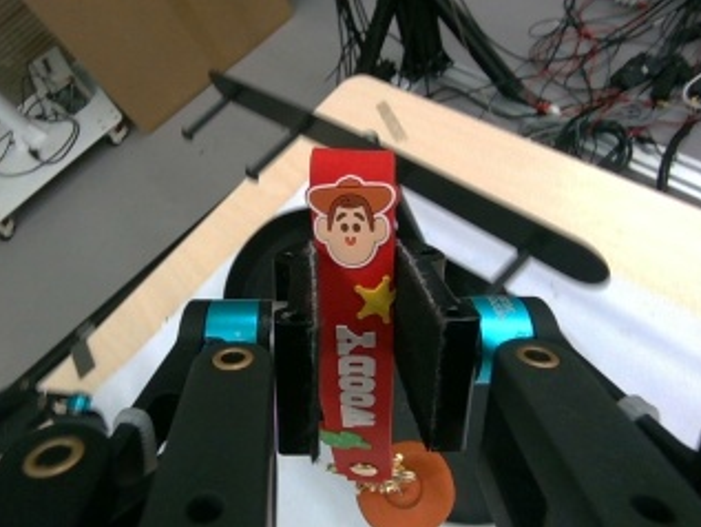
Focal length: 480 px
Depth-wise, pixel x=147, y=164 exceeds the red strap at x=352, y=319 by 1.48 m.
Along the camera's viewing axis, pixel x=370, y=443 is 0.13 m out.
The distance between the lens and pixel x=664, y=147 is 1.09 m.
Ranking pixel x=111, y=85 and pixel x=655, y=25 by depth, the farther comes out as pixel x=111, y=85.
The camera is separated from pixel x=379, y=32 by 1.18 m.
Looking through the camera, pixel x=138, y=226 is about 1.45 m away.
